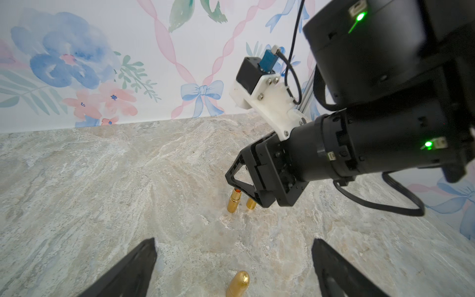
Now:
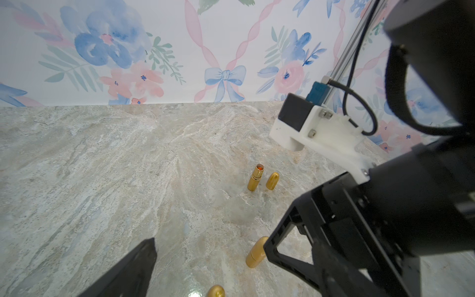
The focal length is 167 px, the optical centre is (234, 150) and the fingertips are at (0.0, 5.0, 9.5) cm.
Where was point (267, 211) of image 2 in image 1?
[248, 234]
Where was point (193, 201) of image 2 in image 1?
[168, 232]
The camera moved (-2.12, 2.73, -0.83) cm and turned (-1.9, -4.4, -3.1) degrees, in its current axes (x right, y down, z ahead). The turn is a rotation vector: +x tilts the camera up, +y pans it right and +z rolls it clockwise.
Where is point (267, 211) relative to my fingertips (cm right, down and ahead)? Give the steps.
In image 1: (248, 234)
Lens distortion: small, but non-square pixels can throw off triangulation
Depth by eye: about 31.9 cm
Right of the camera: about 6.3 cm
Down from the camera: about 11.0 cm
From the fingertips = (right, down, depth) - fingertips = (6.3, 11.0, 31.9) - (0.0, 5.0, 9.5) = (6.3, 6.0, 22.4) cm
Would closing now pinch that exact spot? no
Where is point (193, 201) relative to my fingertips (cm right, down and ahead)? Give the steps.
In image 1: (168, 232)
Lens distortion: small, but non-square pixels can throw off triangulation
Depth by eye: about 30.1 cm
Right of the camera: about -7.4 cm
Down from the camera: about 8.7 cm
From the fingertips = (right, down, depth) - fingertips = (-7.4, 8.7, 30.1) - (0.0, 5.0, 9.5) = (-7.4, 3.7, 20.6) cm
Would closing now pinch that exact spot? no
